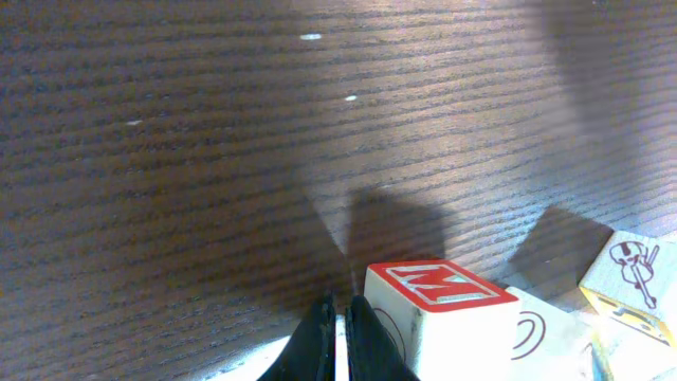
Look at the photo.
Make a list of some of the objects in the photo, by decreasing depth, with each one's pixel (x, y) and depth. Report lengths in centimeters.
- white letter block: [632, 282]; 13.3 cm
- white letter block: [445, 321]; 7.6 cm

